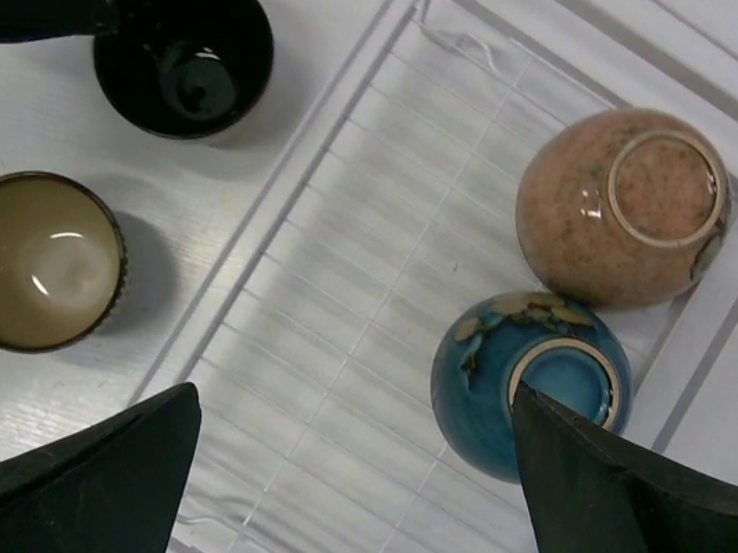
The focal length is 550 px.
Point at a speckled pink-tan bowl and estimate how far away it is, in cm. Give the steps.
Pixel: (598, 223)
Edge pixels: (623, 109), (623, 307)
Span in the image = 307 - 109 = 198 px
True span ≈ 11.8 cm
Depth = focal length × true span / span in the image = 550 × 11.8 / 198 = 32.8 cm
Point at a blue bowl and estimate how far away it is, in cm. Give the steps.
Pixel: (487, 375)
Edge pixels: (438, 424), (612, 334)
Span in the image = √((612 - 438)² + (424 - 334)²) = 196 px
True span ≈ 11.3 cm
Depth = focal length × true span / span in the image = 550 × 11.3 / 196 = 31.7 cm
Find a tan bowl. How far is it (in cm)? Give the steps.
Pixel: (31, 261)
Edge pixels: (31, 172), (31, 352)
Span in the image = 352 - 172 = 180 px
True span ≈ 11.1 cm
Depth = focal length × true span / span in the image = 550 × 11.1 / 180 = 33.9 cm
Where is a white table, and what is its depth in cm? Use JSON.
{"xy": [2, 125], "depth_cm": 39.0}
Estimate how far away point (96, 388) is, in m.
0.388
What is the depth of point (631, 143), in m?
0.301
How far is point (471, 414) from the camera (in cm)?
30.7
